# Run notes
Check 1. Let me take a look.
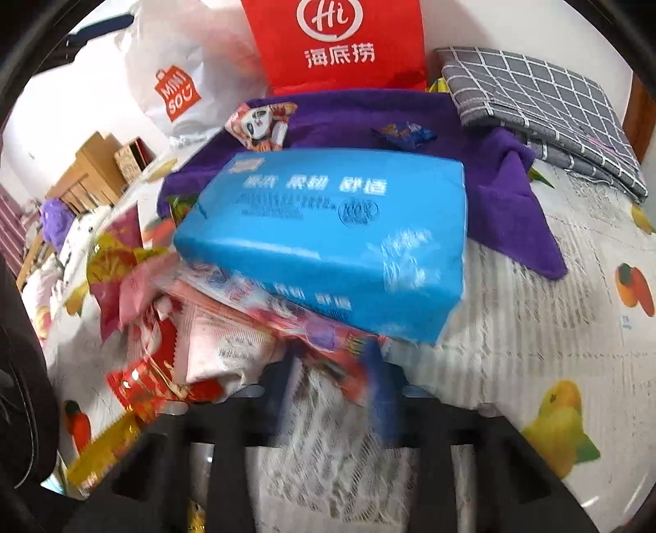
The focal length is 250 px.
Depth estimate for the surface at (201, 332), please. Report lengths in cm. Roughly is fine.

12 centimeters

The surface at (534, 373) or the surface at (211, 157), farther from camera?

The surface at (211, 157)

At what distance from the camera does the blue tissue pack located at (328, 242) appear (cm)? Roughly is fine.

10 centimeters

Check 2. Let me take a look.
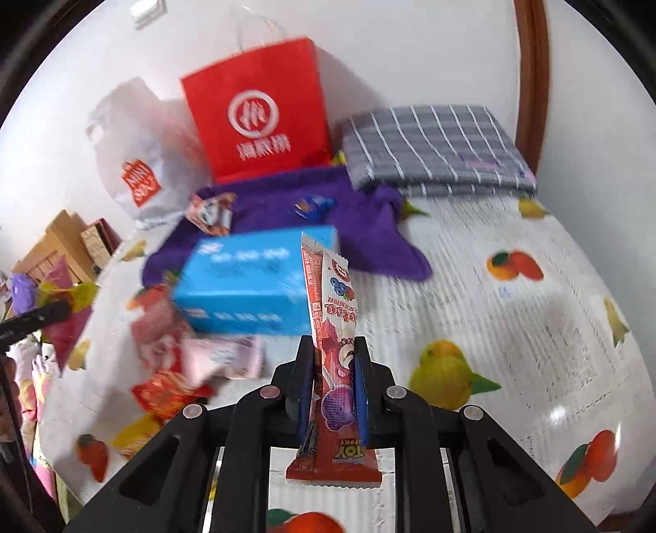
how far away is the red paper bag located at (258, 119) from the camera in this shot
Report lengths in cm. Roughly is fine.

35 centimeters

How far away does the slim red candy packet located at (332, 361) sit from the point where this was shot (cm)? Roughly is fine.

10 centimeters

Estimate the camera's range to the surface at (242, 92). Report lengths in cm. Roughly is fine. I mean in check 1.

30 centimeters

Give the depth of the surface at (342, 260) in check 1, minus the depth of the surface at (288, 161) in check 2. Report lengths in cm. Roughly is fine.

-31 centimeters

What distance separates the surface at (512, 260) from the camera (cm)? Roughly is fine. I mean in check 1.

14 centimeters

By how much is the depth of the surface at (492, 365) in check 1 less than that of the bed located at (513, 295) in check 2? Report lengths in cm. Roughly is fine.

10 centimeters

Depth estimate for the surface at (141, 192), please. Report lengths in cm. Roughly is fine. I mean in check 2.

39 centimeters

